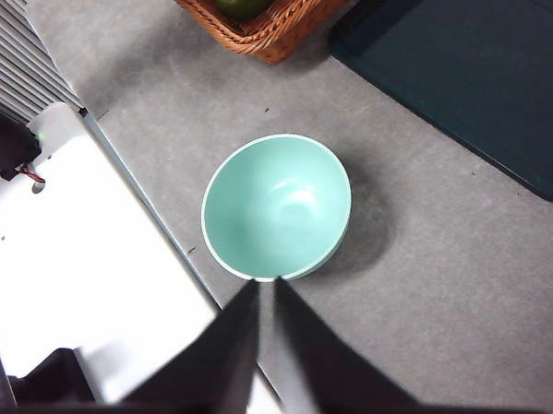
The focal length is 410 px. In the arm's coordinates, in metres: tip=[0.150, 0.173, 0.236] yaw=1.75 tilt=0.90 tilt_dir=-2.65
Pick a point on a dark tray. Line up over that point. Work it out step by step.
Dark tray: pixel (480, 72)
Going straight down, the gripper lands at: (371, 360)
Offset right in the picture ≈ 0.117 m
Offset up in the picture ≈ 0.227 m
Picture right, in the arm's axes = (cos(yaw), sin(yaw)) = (cos(1.75), sin(1.75)) = (-0.178, 0.984)
Picture up, in the arm's axes = (-sin(yaw), cos(yaw)) = (-0.984, -0.178)
Move = offset right · picture right + offset up · picture up = 0.117 · (-0.178, 0.984) + 0.227 · (-0.984, -0.178) = (-0.244, 0.075) m
Target = tip + move = (0.150, 0.173) + (-0.244, 0.075) = (-0.094, 0.248) m
Distance to move = √((-0.244)² + 0.075²) = 0.255 m
Lined up before the move (within 0.02 m)? 0.255 ≥ 0.02, so no
